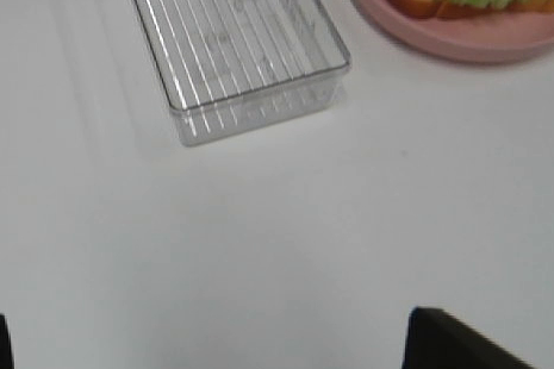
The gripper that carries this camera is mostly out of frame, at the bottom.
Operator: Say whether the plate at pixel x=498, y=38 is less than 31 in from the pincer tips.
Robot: yep
